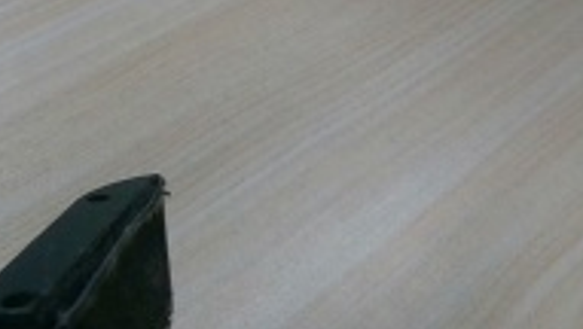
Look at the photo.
the point at (251, 266) range from camera:
14.1 cm
the point at (465, 31) z-depth:
18.6 cm
sensor-to-point at (53, 321) distance:
6.6 cm
